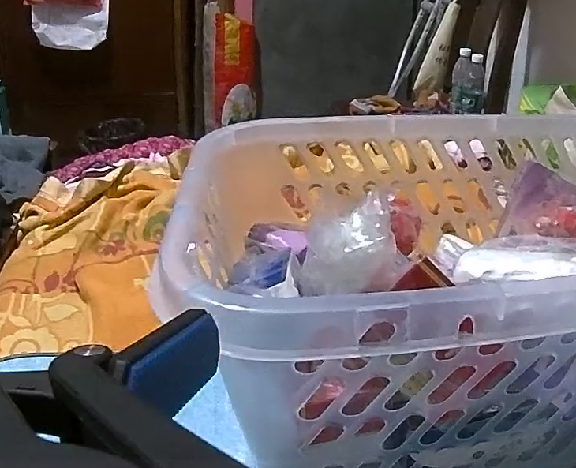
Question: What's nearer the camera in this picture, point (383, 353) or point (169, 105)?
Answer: Point (383, 353)

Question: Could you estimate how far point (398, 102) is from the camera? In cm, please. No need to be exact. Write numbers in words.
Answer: One hundred seventy-eight centimetres

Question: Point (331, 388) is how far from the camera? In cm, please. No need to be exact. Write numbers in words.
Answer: Twenty-one centimetres

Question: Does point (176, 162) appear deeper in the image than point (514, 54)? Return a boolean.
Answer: False

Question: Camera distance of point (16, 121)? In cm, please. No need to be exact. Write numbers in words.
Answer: Two hundred thirty-six centimetres

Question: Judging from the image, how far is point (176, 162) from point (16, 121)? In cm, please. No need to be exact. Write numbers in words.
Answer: One hundred forty-nine centimetres

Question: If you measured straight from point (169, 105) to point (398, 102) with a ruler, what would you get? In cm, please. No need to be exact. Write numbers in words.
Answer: One hundred five centimetres

